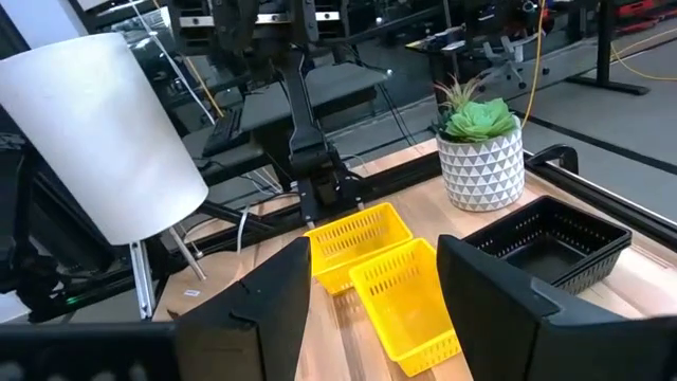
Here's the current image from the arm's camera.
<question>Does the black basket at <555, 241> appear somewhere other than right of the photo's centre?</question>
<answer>no</answer>
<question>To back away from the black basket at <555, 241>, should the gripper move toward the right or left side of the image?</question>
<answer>left</answer>
